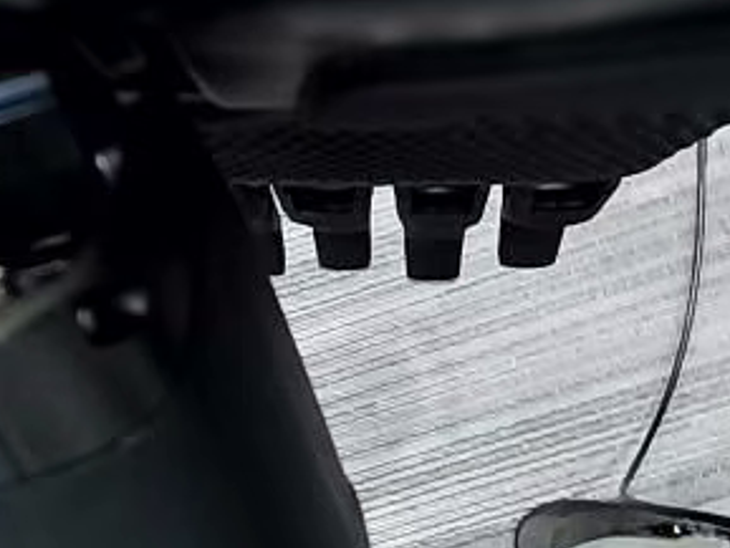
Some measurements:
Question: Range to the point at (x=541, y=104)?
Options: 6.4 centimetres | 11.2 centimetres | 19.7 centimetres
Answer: 6.4 centimetres

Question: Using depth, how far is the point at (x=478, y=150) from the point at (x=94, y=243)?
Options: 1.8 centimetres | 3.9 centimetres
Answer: 3.9 centimetres

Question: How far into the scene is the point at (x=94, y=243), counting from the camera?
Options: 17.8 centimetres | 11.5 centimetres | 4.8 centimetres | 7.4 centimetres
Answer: 4.8 centimetres

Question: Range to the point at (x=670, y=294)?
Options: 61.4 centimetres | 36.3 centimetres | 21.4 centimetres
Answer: 61.4 centimetres

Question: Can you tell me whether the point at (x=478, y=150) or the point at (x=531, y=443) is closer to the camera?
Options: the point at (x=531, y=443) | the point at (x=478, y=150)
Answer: the point at (x=478, y=150)

